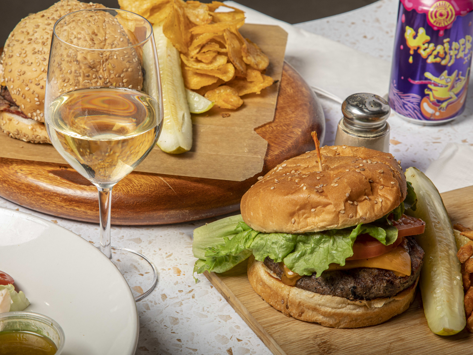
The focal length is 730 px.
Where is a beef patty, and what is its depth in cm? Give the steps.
Location: (360, 278)
Opposite edges: (278, 276), (420, 270)
Size in pixels = √((420 - 278)² + (276 - 270)²) = 142 px
True size ≈ 9.7 cm
Distance from the camera = focal length × true size / size in pixels = 730 × 9.7 / 142 = 49.9 cm
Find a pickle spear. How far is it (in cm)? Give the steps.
Location: (437, 260)
Opposite edges: (423, 173), (450, 333)
Size in pixels = √((450 - 423)² + (333 - 173)²) = 162 px
True size ≈ 11.7 cm
Distance from the camera = focal length × true size / size in pixels = 730 × 11.7 / 162 = 52.7 cm
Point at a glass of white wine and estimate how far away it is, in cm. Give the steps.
Location: (105, 110)
Opposite edges: (93, 11), (136, 299)
Size in pixels = √((136 - 93)² + (299 - 11)²) = 291 px
True size ≈ 18.8 cm
Distance from the camera = focal length × true size / size in pixels = 730 × 18.8 / 291 = 47.2 cm
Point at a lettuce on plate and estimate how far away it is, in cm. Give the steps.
Location: (277, 245)
Opposite edges: (192, 247), (394, 241)
Size in pixels = √((394 - 192)² + (247 - 241)²) = 202 px
True size ≈ 13.9 cm
Distance from the camera = focal length × true size / size in pixels = 730 × 13.9 / 202 = 50.2 cm
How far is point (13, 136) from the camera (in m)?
0.637
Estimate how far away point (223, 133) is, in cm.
65.2
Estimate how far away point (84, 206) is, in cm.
59.0
